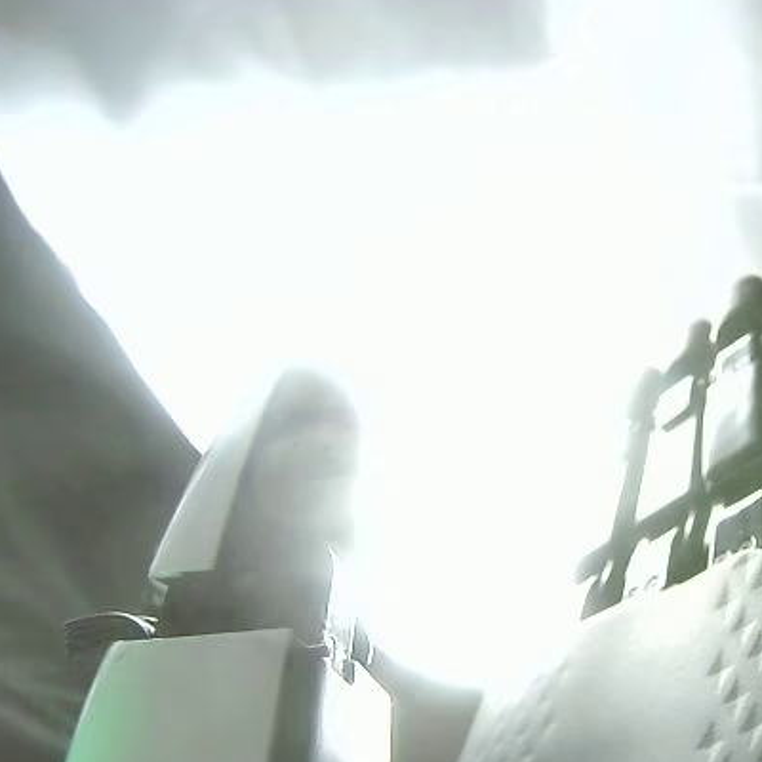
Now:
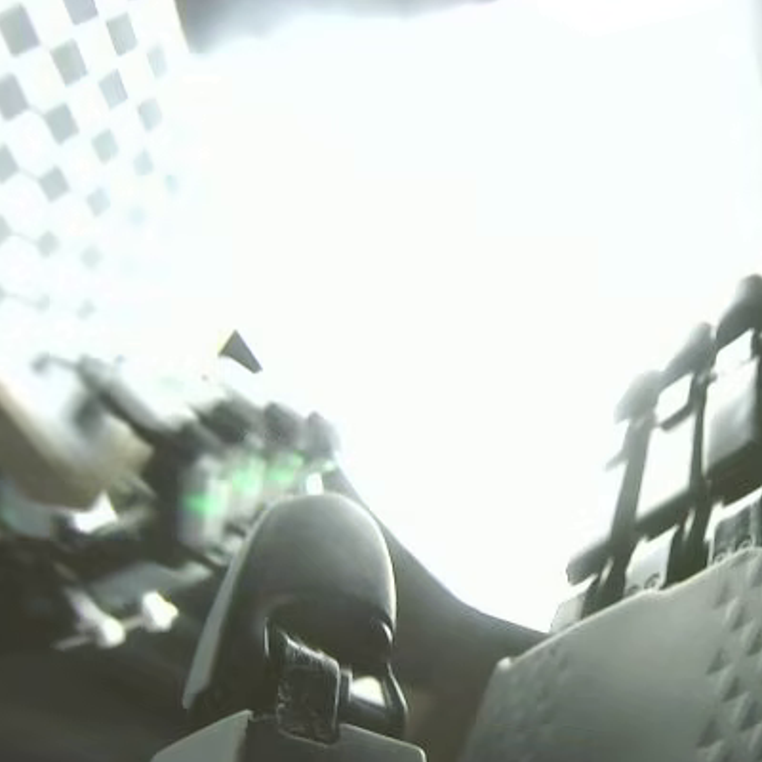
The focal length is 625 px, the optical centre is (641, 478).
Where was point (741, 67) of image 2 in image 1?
[625, 167]
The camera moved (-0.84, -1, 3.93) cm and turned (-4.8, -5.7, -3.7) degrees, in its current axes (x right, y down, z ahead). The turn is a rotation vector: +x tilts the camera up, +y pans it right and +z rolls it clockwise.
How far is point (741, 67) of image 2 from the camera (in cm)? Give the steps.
Match in image 1: (625, 167)
Lens distortion: small
With the camera's turn undone = (625, 167) rotated by (4.8, 5.7, 3.7) degrees = (711, 99)
Parallax in y = 99 - 67 = 32 px
Pixels from centre = 99 - 478 = -379 px
Depth = (focal length * move down - pixels from centre * move ahead) / parallax = (625 * (-1) - (-379) * 3.93) / 32 = (-625 - (-1489.47)) / 32 = 864.47 / 32 = 27.0 cm
